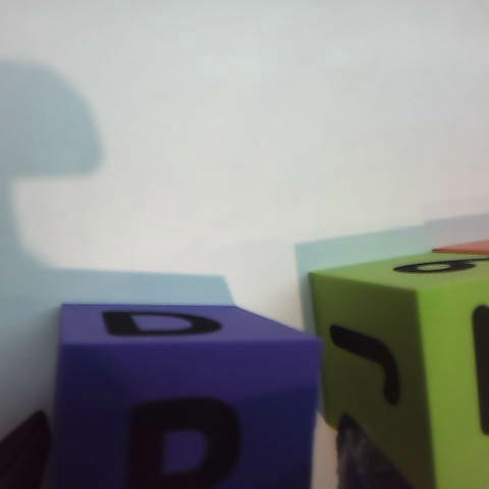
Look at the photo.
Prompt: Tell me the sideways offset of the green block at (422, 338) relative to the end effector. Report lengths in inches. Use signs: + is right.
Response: 2.0

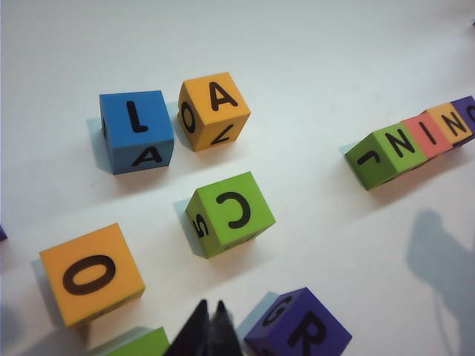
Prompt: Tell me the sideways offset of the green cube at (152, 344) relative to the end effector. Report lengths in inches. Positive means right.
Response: -1.9

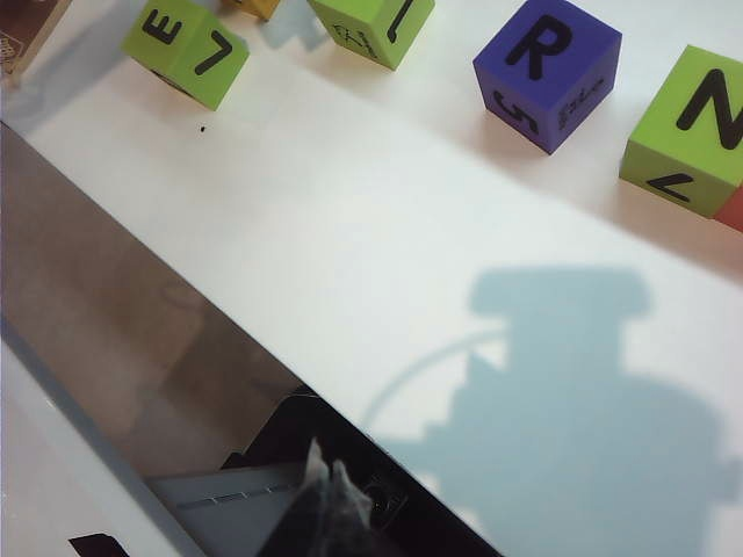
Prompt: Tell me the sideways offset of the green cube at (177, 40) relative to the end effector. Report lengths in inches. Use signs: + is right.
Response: -5.0

